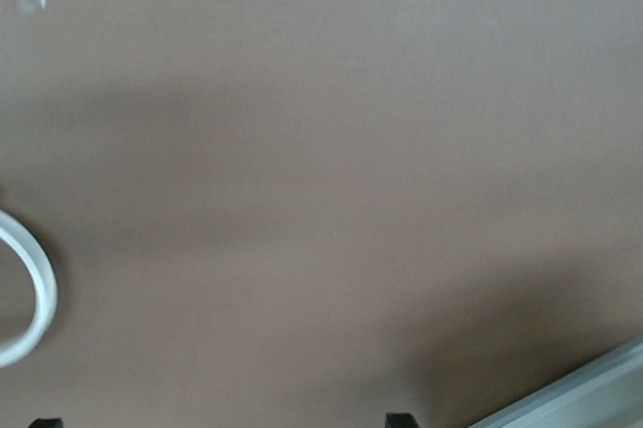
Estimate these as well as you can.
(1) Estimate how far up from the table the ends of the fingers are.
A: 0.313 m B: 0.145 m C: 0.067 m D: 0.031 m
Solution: A
